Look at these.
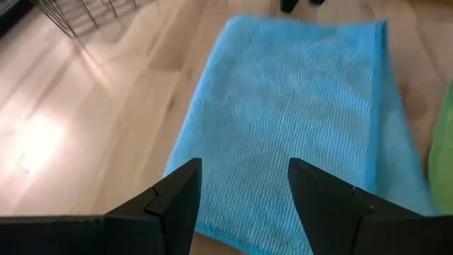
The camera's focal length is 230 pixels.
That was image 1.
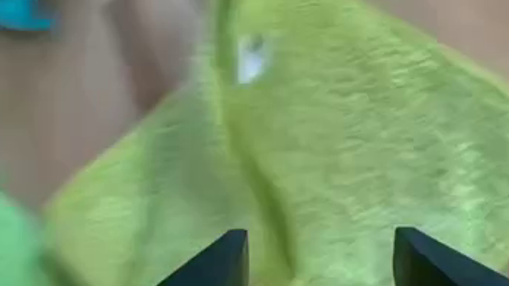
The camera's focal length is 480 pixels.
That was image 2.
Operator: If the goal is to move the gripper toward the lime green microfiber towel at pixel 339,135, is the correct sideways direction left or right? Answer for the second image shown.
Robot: right
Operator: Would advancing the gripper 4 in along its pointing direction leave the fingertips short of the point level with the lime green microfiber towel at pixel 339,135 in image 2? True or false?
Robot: false
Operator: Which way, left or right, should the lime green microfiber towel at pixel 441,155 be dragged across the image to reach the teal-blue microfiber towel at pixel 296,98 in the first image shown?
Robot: left
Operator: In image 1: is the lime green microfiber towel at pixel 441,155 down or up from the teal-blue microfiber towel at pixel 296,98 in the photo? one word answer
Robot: down
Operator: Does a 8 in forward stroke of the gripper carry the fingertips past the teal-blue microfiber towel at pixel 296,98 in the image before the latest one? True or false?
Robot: true
